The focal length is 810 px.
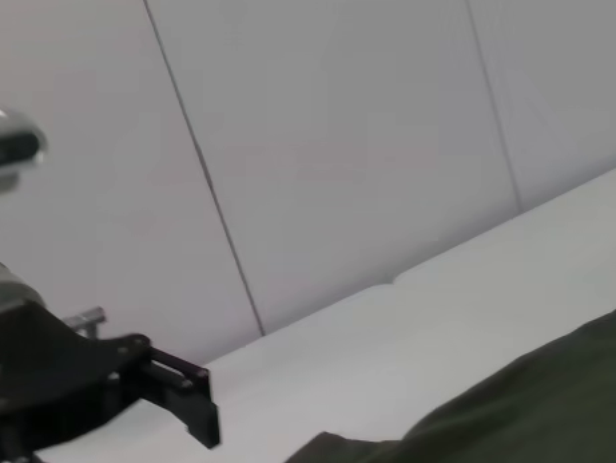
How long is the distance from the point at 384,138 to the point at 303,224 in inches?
5.71

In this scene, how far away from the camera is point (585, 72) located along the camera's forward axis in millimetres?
1091

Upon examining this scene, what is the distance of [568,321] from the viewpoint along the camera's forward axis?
71.7cm

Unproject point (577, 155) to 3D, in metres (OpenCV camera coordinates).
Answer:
(0.359, -0.101, 1.101)

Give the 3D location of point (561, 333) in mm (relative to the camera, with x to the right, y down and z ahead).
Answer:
(214, 86, 698)

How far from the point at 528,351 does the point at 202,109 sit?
16.74 inches

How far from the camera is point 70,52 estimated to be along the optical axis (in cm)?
81.7

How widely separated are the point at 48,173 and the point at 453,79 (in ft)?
1.64

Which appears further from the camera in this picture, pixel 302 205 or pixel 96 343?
pixel 302 205

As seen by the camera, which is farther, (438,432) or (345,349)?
(345,349)

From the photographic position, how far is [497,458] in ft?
1.78

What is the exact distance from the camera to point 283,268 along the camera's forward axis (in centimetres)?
94.0

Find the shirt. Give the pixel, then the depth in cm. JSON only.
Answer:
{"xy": [508, 435], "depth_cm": 56.6}

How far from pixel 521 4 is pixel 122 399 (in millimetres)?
816

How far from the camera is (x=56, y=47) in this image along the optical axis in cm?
81.2

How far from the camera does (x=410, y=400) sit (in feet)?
2.20

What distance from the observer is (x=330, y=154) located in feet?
3.12
